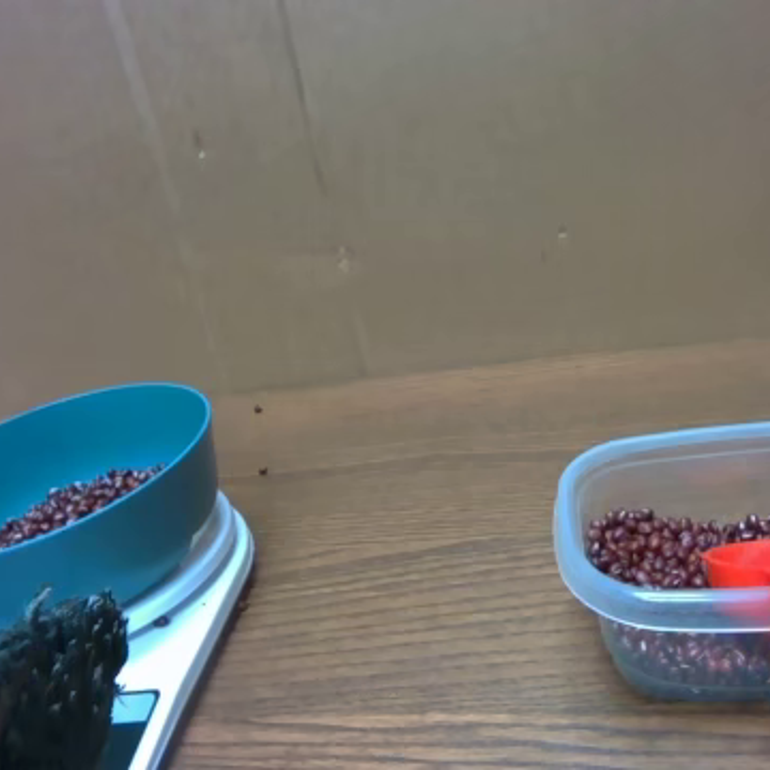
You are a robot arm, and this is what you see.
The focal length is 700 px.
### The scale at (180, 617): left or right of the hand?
With respect to the fingers, the scale at (180, 617) is located on the left.

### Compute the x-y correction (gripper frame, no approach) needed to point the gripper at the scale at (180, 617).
To line the gripper up with the scale at (180, 617) in its own frame, it should move 14.7 cm left and 18.4 cm down.

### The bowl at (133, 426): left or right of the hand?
With respect to the fingers, the bowl at (133, 426) is located on the left.

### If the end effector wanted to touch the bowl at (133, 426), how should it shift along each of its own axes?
The TCP reaches the bowl at (133, 426) after a tool-frame translation of 21.2 cm left, 13.5 cm down and 31.1 cm forward.

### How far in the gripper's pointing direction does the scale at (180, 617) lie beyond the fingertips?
The approach depth from the fingertips to the scale at (180, 617) is about 19.7 cm.

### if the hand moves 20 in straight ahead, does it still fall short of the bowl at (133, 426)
no

